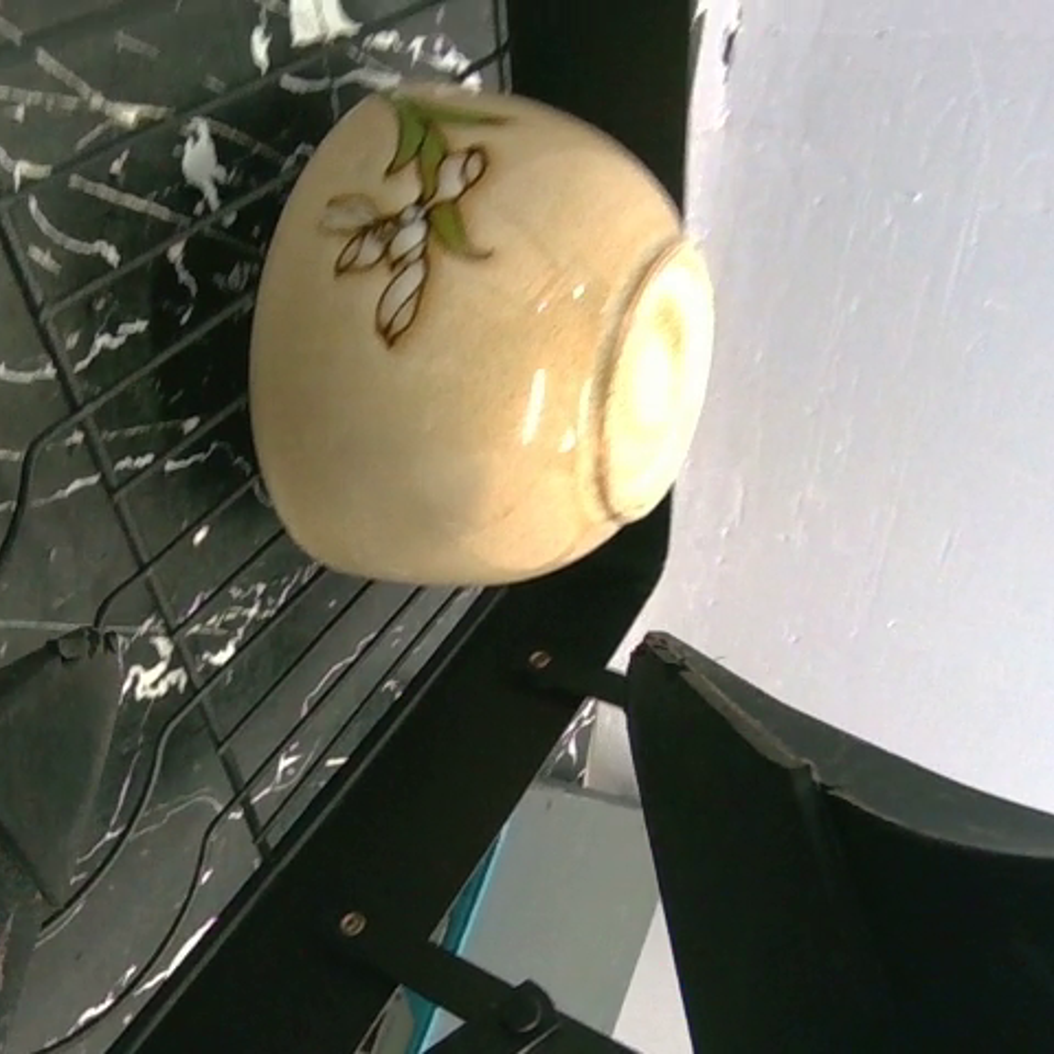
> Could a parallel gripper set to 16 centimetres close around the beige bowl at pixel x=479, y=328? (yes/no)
Yes.
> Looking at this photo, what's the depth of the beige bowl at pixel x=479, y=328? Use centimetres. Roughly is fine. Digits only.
17
